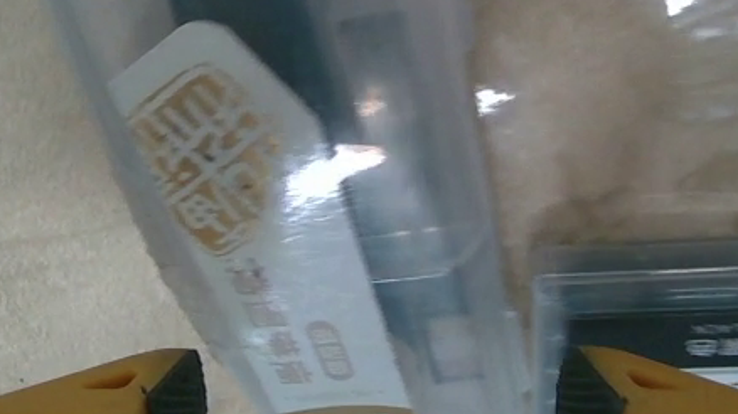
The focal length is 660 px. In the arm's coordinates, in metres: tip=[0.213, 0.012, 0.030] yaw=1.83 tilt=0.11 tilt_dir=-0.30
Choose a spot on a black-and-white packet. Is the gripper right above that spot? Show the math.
Black-and-white packet: pixel (727, 329)
Spot straight below the gripper: (397, 285)
Offset right in the image ~ 0.050 m
Offset up in the image ~ 0.003 m
Image right, in the arm's axes = (cos(yaw), sin(yaw)) = (cos(1.83), sin(1.83)) = (-0.256, 0.967)
Image up, in the arm's axes = (-sin(yaw), cos(yaw)) = (-0.967, -0.256)
Move = offset right * image right + offset up * image up = 0.050 * (-0.256, 0.967) + 0.003 * (-0.967, -0.256) = (-0.016, 0.048) m
New position = tip + move = (0.213, 0.012) + (-0.016, 0.048) = (0.197, 0.060) m
Length of the move = sqrt((-0.016)**2 + 0.048**2) = 0.051 m
Lined up (within 0.02 m)? 0.051 >= 0.02, so no
